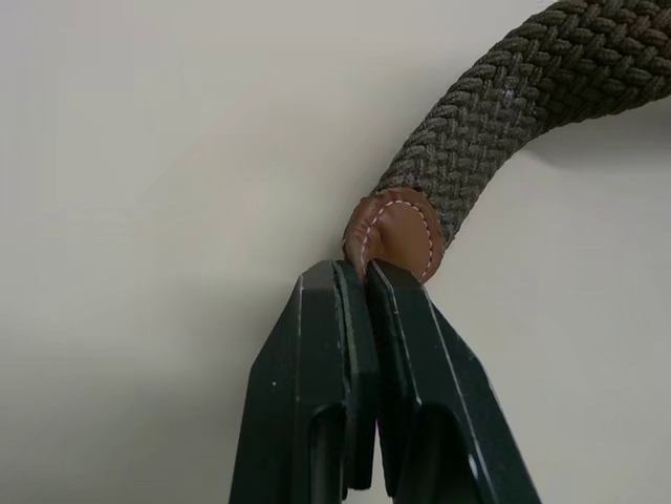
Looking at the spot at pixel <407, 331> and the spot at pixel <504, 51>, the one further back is the spot at pixel <504, 51>.
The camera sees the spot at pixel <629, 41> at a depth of 0.098 metres.
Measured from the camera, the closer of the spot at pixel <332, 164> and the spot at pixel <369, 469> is the spot at pixel <369, 469>.
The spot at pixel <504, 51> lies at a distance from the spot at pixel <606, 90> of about 0.028 metres.
